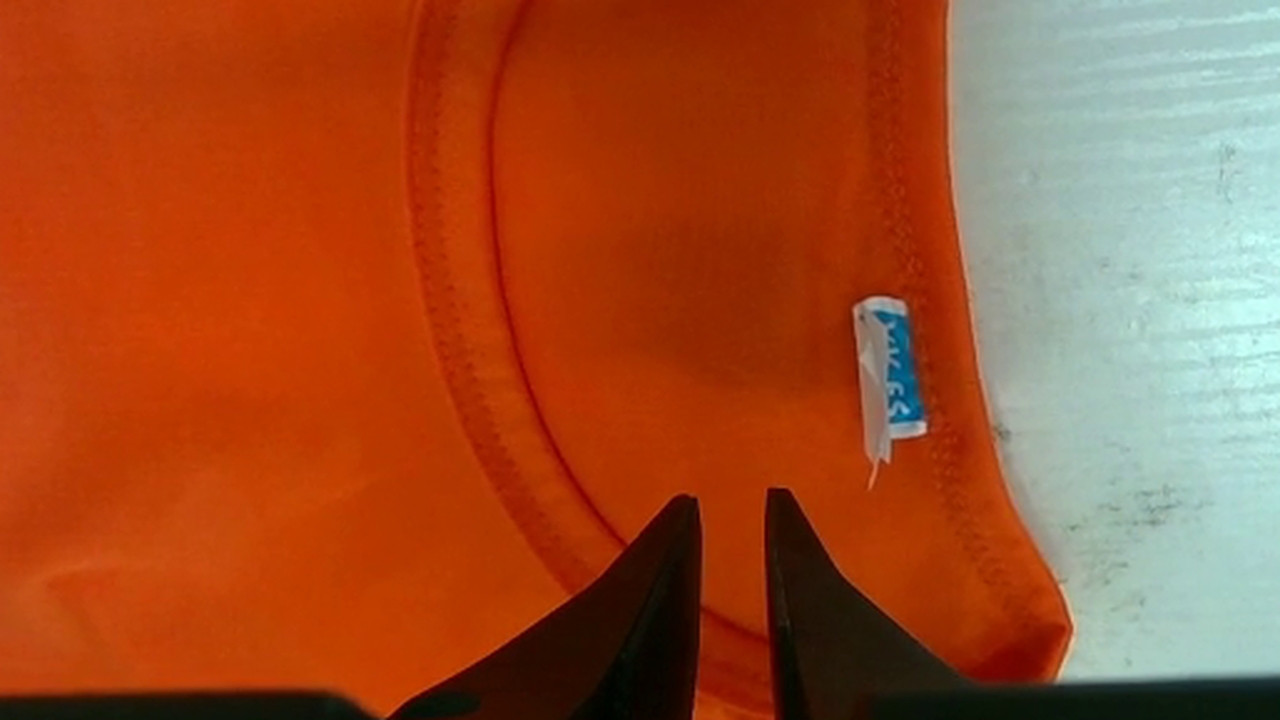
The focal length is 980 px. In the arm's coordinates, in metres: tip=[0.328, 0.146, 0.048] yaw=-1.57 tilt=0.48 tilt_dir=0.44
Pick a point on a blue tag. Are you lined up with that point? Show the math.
Blue tag: pixel (895, 379)
Where the gripper would land: (771, 428)
Gap right in the picture ≈ 0.021 m
Gap up in the picture ≈ 0.011 m
Picture right, in the arm's axes = (cos(yaw), sin(yaw)) = (cos(-1.57), sin(-1.57)) = (0.001, -1.000)
Picture up, in the arm's axes = (-sin(yaw), cos(yaw)) = (1.000, 0.001)
Move = gap right × picture right + gap up × picture up = 0.021 × (0.001, -1.000) + 0.011 × (1.000, 0.001) = (0.011, -0.021) m
Goal = tip + move = (0.328, 0.146) + (0.011, -0.021) = (0.339, 0.125) m
Length of the move = √(0.011² + (-0.021)²) = 0.024 m
Lined up (within 0.02 m)? 0.024 ≥ 0.02, so no
